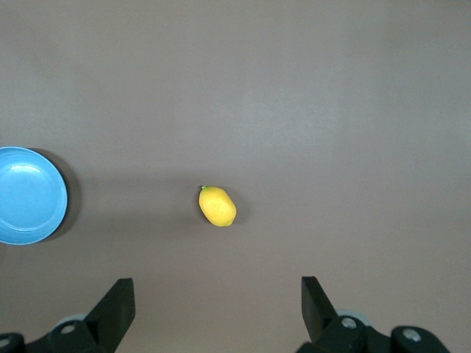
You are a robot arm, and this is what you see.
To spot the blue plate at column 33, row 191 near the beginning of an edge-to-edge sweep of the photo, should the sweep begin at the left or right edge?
left
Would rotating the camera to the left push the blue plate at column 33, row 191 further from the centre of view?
no
